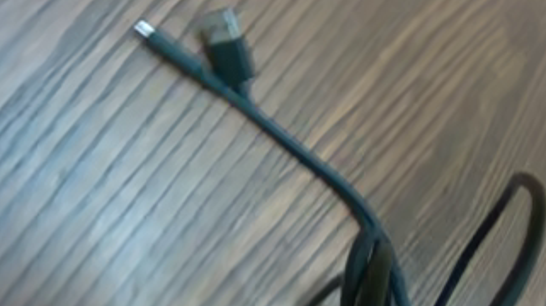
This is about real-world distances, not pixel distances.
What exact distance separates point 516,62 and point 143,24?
21.5 cm

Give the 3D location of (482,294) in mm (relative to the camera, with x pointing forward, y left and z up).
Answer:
(282, -113, -77)

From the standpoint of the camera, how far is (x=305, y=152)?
26.0cm

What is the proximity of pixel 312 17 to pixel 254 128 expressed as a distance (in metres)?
0.065

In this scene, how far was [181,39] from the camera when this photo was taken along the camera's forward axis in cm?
25.2

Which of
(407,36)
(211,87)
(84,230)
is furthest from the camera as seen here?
(407,36)

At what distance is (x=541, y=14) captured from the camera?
339 mm

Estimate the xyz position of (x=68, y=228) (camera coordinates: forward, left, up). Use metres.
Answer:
(0.221, 0.076, -0.029)

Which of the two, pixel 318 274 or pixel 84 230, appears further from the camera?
pixel 318 274

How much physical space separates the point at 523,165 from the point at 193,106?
0.193 metres

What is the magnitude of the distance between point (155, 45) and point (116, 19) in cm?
1.8

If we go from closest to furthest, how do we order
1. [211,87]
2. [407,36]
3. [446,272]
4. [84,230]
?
[84,230]
[211,87]
[446,272]
[407,36]

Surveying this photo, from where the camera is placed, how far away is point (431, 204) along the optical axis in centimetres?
28.2

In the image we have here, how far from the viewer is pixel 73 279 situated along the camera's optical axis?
21.8cm

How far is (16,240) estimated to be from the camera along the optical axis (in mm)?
215

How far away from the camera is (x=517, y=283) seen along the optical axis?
0.287 metres

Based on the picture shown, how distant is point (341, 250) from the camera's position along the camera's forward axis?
0.848ft

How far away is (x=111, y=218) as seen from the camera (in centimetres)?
22.7

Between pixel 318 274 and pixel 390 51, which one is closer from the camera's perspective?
pixel 318 274

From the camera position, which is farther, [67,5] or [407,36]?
[407,36]

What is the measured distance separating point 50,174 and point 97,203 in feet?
0.064

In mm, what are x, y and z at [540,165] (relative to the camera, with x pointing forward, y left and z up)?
(315, -161, -7)

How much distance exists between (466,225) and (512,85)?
0.310 feet
